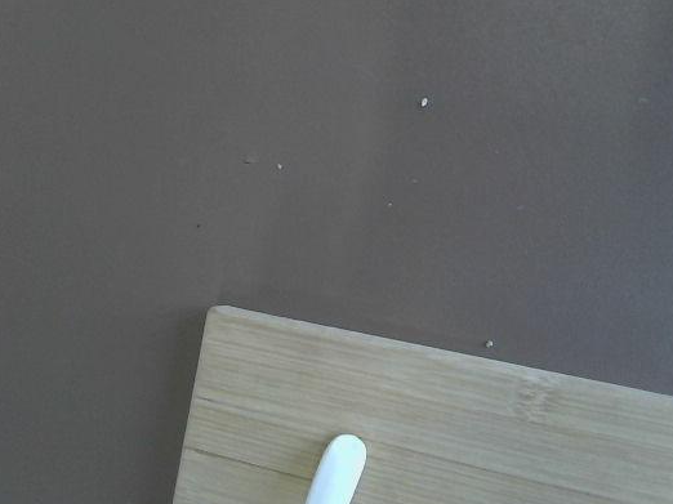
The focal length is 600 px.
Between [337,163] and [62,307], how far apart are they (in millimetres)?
159

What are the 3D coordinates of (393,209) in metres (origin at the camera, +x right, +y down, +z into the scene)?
(0.026, -0.019, 0.269)

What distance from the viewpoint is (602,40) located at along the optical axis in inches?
9.96

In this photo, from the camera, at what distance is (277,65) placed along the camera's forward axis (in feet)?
0.937

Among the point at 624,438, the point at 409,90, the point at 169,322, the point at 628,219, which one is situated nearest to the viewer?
the point at 624,438

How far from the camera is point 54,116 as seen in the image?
0.312m

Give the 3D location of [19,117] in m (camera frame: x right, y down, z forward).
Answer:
(-0.166, -0.071, 0.317)

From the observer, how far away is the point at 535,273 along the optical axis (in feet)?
0.833

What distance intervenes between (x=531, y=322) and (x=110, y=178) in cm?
21.5

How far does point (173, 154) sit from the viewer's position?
0.296 m

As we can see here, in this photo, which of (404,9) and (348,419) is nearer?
(348,419)

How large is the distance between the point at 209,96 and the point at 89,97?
66 mm

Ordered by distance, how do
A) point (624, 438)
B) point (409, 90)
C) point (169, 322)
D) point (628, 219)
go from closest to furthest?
1. point (624, 438)
2. point (628, 219)
3. point (409, 90)
4. point (169, 322)

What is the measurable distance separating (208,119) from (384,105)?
87mm

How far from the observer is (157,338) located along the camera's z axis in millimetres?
292

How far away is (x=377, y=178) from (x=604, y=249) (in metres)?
0.102

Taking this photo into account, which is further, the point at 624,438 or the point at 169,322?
the point at 169,322

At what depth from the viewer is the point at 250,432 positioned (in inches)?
10.19

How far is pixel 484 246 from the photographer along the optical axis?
0.259 m

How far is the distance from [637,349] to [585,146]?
87 millimetres

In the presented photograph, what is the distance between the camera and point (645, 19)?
0.819 ft

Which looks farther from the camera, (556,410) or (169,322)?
(169,322)

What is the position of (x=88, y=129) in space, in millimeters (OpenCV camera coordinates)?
(-127, -63, 307)
